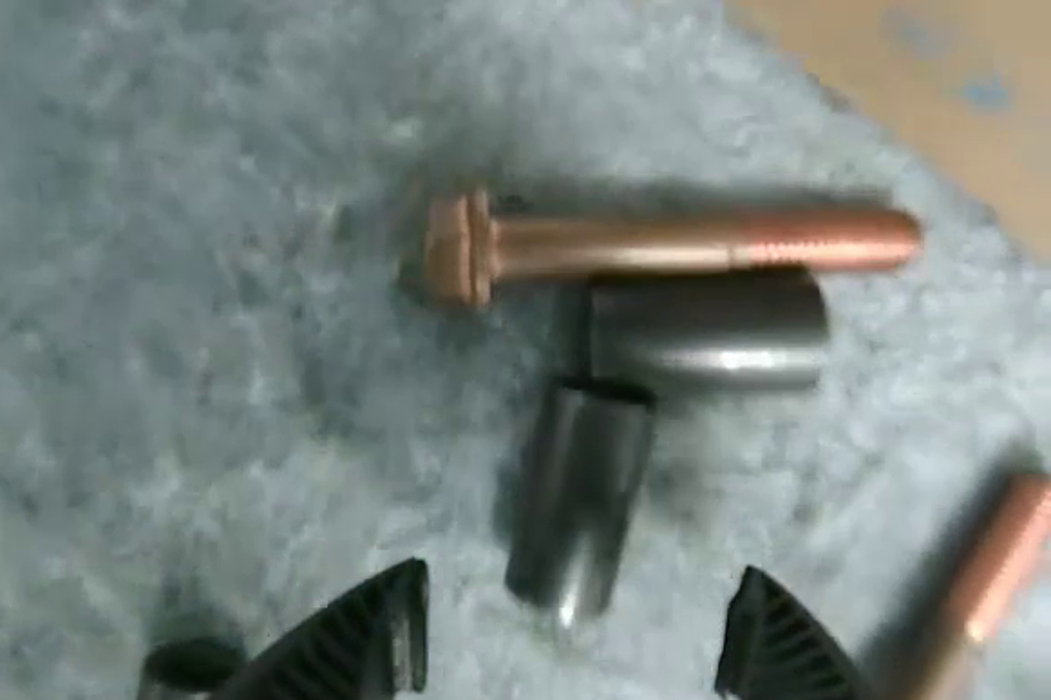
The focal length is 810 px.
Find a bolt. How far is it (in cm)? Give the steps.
Location: (672, 241)
Edges: (424, 245), (905, 263)
Size in the image = √((905 − 424)² + (263 − 245)²) = 481 px
Actual size ≈ 7.3 cm
Depth = focal length × actual size ÷ size in the image = 810 × 7.3 ÷ 481 = 12.3 cm
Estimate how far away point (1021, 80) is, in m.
0.12
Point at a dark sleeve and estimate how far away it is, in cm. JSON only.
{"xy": [581, 491], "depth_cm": 12.4}
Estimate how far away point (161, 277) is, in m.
0.13
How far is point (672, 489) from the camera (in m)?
0.14
